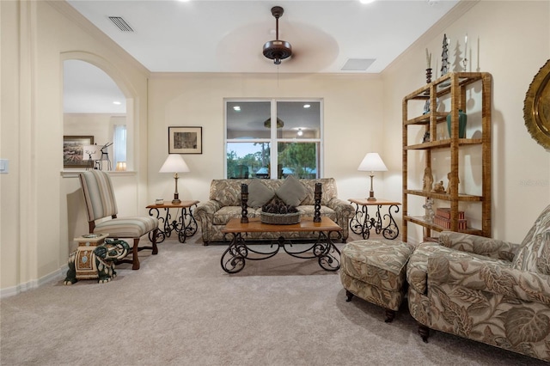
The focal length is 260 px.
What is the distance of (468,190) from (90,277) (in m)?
3.92

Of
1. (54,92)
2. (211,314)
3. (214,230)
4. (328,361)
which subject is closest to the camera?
(328,361)

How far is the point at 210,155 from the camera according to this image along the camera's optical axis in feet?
15.5

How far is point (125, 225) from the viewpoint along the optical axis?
111 inches

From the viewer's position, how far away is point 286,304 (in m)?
2.08

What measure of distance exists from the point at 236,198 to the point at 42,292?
257 centimetres

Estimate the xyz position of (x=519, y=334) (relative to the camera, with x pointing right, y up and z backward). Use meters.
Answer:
(1.25, -0.78, -1.32)

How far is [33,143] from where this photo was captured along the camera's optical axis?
7.90 feet

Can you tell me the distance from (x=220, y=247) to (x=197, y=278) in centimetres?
108

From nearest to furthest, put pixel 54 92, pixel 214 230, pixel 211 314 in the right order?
pixel 211 314 < pixel 54 92 < pixel 214 230

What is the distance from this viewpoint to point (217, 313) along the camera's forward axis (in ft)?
6.41

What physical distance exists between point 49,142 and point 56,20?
1275 millimetres

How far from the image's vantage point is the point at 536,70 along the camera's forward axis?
2033 mm

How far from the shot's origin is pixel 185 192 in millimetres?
4723

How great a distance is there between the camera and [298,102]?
4.87m

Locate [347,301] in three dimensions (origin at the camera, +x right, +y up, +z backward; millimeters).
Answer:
(596, -970, -2117)

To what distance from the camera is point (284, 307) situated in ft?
6.70

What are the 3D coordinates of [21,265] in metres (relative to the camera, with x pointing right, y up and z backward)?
(-2.29, -0.74, -2.33)

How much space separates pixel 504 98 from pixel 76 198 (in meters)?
4.52

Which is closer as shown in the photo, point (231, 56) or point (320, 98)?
point (231, 56)

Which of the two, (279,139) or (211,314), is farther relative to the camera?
(279,139)

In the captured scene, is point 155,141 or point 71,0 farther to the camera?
point 155,141

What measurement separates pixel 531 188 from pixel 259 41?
3.33 metres
